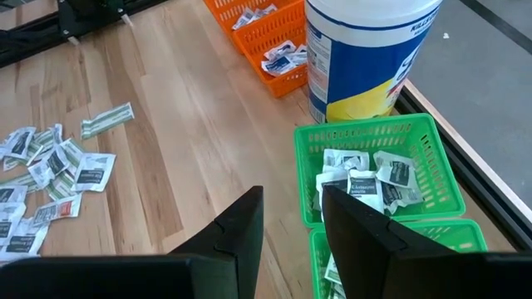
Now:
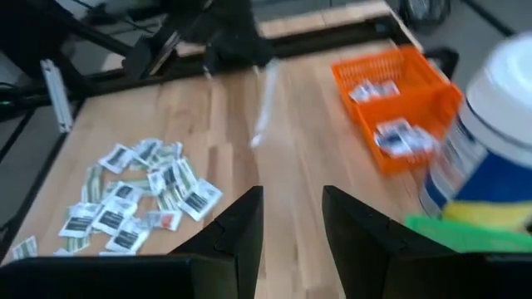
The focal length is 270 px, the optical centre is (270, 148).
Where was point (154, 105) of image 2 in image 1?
[14, 90]
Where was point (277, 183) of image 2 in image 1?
[175, 135]
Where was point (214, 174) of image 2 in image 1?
[108, 145]
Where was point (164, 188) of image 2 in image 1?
[52, 177]
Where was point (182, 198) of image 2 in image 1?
[75, 180]
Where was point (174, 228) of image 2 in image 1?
[75, 214]
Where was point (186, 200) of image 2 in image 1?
[78, 180]
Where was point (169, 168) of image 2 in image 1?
[53, 154]
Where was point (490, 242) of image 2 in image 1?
[367, 131]
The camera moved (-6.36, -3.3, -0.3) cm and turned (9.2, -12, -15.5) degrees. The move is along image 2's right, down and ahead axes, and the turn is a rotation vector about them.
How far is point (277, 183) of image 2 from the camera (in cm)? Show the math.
Match in image 1: (175, 135)
Lens distortion: small
Corrected for the turn = (175, 135) rotated by (-9.2, 12, 15.5) degrees = (235, 161)
Disparity in x = 235 − 277 = -42 px
Pixels from centre = 235 − 270 = -35 px
Depth = (focal length × move right − pixels from centre × move ahead) ÷ disparity = (270 × (-6.36) − (-35) × (-0.3)) ÷ (-42) = (-1717.2 − 10.5) ÷ (-42) = -1727.7 ÷ (-42) = 41.1 cm
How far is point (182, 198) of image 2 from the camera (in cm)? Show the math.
Match in image 1: (75, 180)
Lens distortion: small
Corrected for the turn = (75, 180) rotated by (-9.2, 12, 15.5) degrees = (141, 177)
Disparity in x = 141 − 182 = -41 px
Pixels from centre = 141 − 270 = -129 px
Depth = (focal length × move right − pixels from centre × move ahead) ÷ disparity = (270 × (-6.36) − (-129) × (-0.3)) ÷ (-41) = (-1717.2 − 38.7) ÷ (-41) = -1755.9 ÷ (-41) = 42.8 cm
